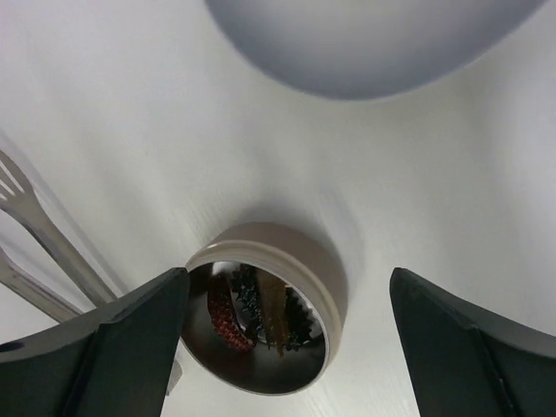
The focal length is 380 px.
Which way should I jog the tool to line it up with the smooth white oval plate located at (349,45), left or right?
right

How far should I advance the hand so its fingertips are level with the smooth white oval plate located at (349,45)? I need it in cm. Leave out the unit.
11.3

